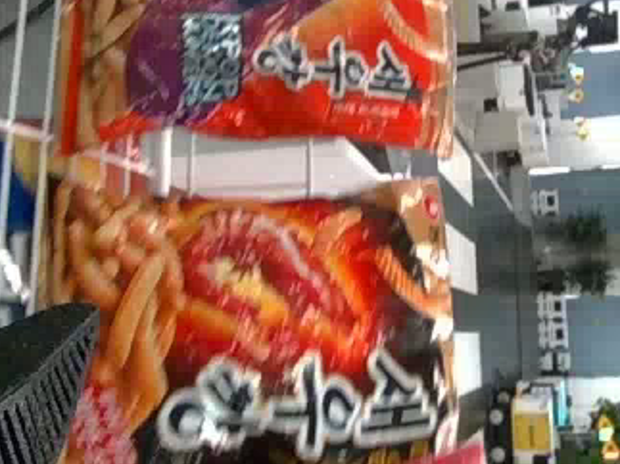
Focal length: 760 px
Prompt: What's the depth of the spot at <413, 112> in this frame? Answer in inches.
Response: 16.8 in.

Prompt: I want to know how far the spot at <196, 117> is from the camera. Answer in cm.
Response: 40.0 cm.

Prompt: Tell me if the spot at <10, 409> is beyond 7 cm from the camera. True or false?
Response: True.

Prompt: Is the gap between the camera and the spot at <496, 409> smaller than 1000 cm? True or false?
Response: True.

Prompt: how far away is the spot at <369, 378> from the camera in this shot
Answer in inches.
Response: 14.6 in.

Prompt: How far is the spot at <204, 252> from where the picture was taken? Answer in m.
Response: 0.362 m.

